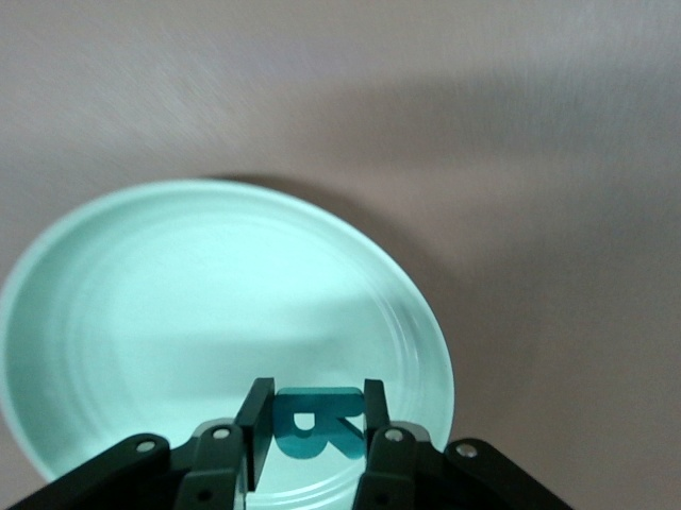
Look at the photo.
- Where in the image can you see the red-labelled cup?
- The camera can't see the red-labelled cup from here.
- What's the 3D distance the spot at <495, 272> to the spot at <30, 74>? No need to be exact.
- 21 cm
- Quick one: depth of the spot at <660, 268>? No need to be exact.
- 19 cm
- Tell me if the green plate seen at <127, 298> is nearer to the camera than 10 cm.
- No
